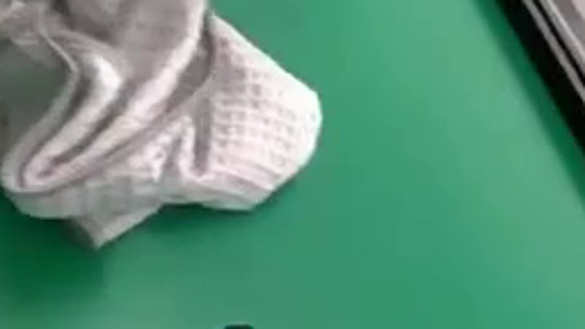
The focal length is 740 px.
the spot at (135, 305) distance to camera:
0.29 metres
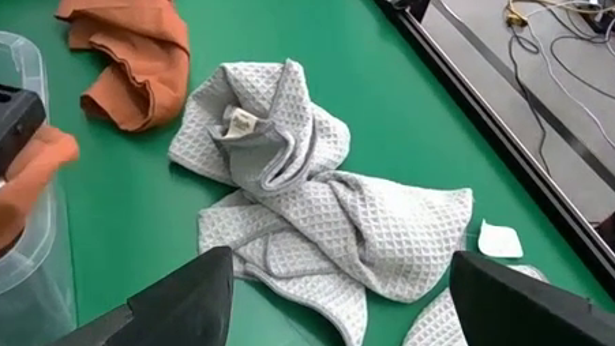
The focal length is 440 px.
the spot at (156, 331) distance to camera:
0.06 metres
